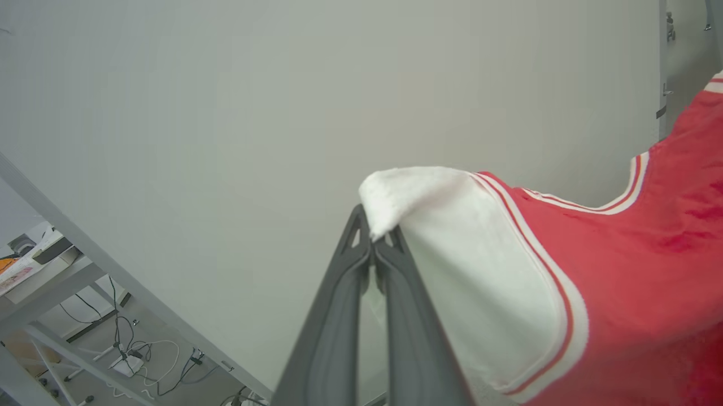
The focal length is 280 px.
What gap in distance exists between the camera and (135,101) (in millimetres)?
309
